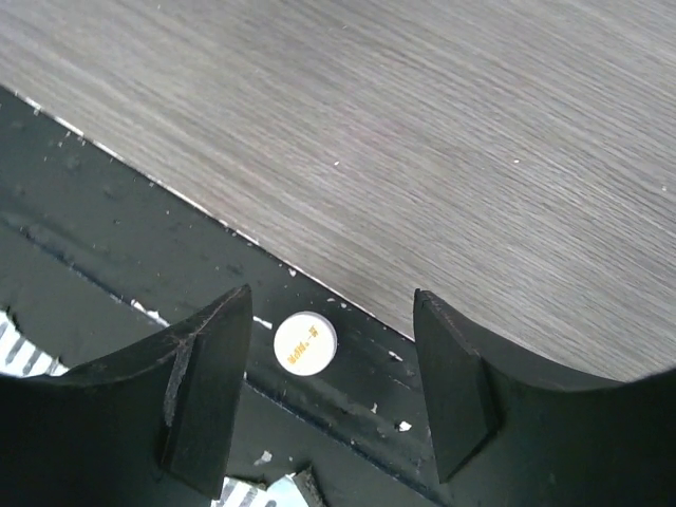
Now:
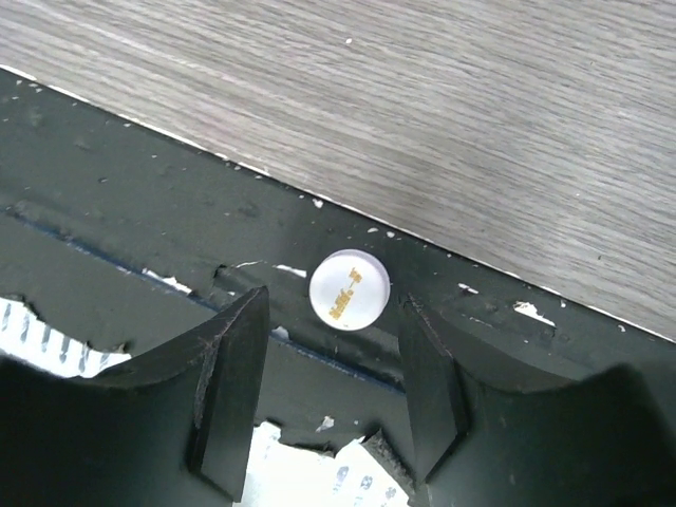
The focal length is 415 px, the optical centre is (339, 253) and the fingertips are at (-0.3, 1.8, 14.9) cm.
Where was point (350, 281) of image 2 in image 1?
[308, 335]
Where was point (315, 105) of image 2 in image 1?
[304, 201]
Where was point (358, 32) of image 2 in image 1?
[344, 159]
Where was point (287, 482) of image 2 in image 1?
out of view
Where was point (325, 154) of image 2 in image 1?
[305, 237]
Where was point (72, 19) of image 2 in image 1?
[130, 101]
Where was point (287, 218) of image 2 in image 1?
[266, 279]
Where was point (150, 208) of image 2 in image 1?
[152, 252]
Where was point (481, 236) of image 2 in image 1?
[409, 317]
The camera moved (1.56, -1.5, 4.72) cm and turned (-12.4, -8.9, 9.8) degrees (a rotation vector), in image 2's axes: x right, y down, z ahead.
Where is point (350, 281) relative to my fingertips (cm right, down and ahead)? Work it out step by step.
Match in image 1: (308, 335)
Lens distortion: small
With the camera's turn undone = (308, 335) rotated by (12.4, 8.9, -9.8) degrees = (379, 243)
Disparity in y = 243 - 281 = -38 px
Pixels from centre = 243 - 253 = -10 px
Depth = (focal length * move down - pixels from centre * move ahead) / disparity = (415 * (-1.5) - (-10) * 4.72) / (-38) = (-622.5 - (-47.2)) / (-38) = -575.3 / (-38) = 15.1 cm
Right of the camera = (x - centre x) * depth / focal length = (350 - 339) * 15.1 / 415 = 0.4 cm
Down from the camera = (y - centre y) * depth / focal length = (281 - 253) * 15.1 / 415 = 1.0 cm
Offset = (right, down, depth) - fingertips = (0.4, 1.0, 15.1) - (-0.3, 1.8, 14.9) = (0.7, -0.8, 0.2) cm
If I closed now, would that point be between the fingertips? maybe
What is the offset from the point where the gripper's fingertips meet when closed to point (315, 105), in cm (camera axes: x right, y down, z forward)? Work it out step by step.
Match in image 1: (304, 201)
Lens distortion: small
With the camera's turn undone = (304, 201) rotated by (12.4, 8.9, -9.8) degrees = (352, 108)
Disparity in x = 352 - 315 = 37 px
Pixels from centre = 352 - 339 = 13 px
Depth = (focal length * move right - pixels from centre * move ahead) / disparity = (415 * 1.56 - 13 * 4.72) / 37 = (647.4 - 61.36) / 37 = 586.04 / 37 = 15.8 cm
Right of the camera = (x - centre x) * depth / focal length = (315 - 339) * 15.8 / 415 = -0.9 cm
Down from the camera = (y - centre y) * depth / focal length = (105 - 253) * 15.8 / 415 = -5.6 cm
Offset = (right, down, depth) - fingertips = (-0.9, -5.6, 15.8) - (-0.3, 1.8, 14.9) = (-0.6, -7.4, 0.9) cm
If I closed now, would that point be between the fingertips? no
